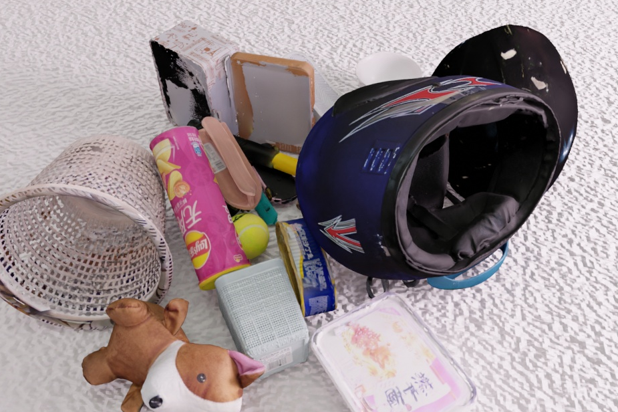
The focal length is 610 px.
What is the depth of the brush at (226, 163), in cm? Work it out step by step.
Edge pixels: (210, 116), (252, 209)
Actual size across the line of sight ≈ 14.4 cm
Apparent size = √((252 − 210)² + (209 − 116)²) = 102 px
Distance = focal length × actual size / apparent size = 610 × 14.4 / 102 = 86.1 cm
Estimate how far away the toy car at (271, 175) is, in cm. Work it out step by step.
Edge pixels: (274, 147), (275, 203)
Actual size across the line of sight ≈ 8.8 cm
Apparent size = √((275 − 274)² + (203 − 147)²) = 56 px
Distance = focal length × actual size / apparent size = 610 × 8.8 / 56 = 95.9 cm
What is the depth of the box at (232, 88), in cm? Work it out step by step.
Edge pixels: (153, 62), (315, 101)
Actual size across the line of sight ≈ 26.6 cm
Apparent size = √((315 − 153)² + (101 − 62)²) = 167 px
Distance = focal length × actual size / apparent size = 610 × 26.6 / 167 = 97.2 cm
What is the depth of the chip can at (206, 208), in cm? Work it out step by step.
Edge pixels: (167, 131), (224, 274)
Actual size across the line of sight ≈ 20.4 cm
Apparent size = √((224 − 167)² + (274 − 131)²) = 154 px
Distance = focal length × actual size / apparent size = 610 × 20.4 / 154 = 80.8 cm
